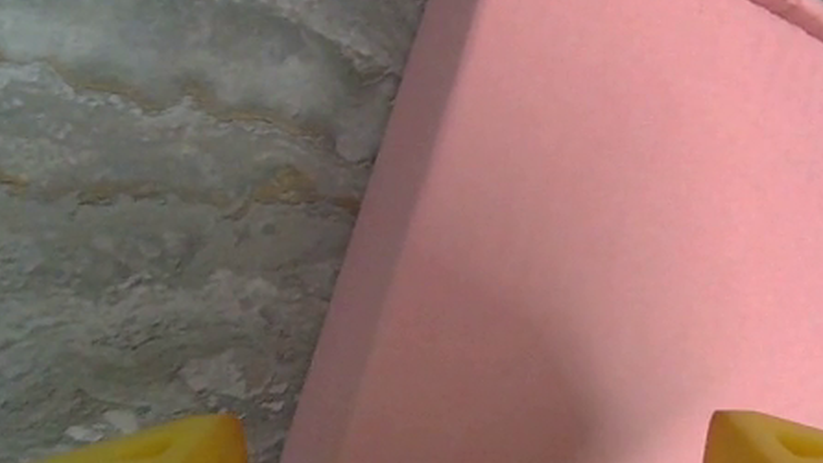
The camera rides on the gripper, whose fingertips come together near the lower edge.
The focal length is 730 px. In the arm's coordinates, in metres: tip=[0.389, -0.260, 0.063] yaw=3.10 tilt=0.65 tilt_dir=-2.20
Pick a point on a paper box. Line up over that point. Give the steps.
Paper box: pixel (668, 196)
Going straight down, the gripper lands at: (468, 452)
Offset right in the image ~ 0.033 m
Offset up in the image ~ 0.034 m
Image right, in the arm's axes = (cos(yaw), sin(yaw)) = (cos(3.10), sin(3.10)) = (-0.999, 0.042)
Image up, in the arm's axes = (-sin(yaw), cos(yaw)) = (-0.042, -0.999)
Move = offset right * image right + offset up * image up = 0.033 * (-0.999, 0.042) + 0.034 * (-0.042, -0.999) = (-0.034, -0.033) m
Target = tip + move = (0.389, -0.260) + (-0.034, -0.033) = (0.355, -0.293) m
Length of the move = sqrt((-0.034)**2 + (-0.033)**2) = 0.047 m
Lined up already (within 0.02 m)? 0.047 >= 0.02, so no
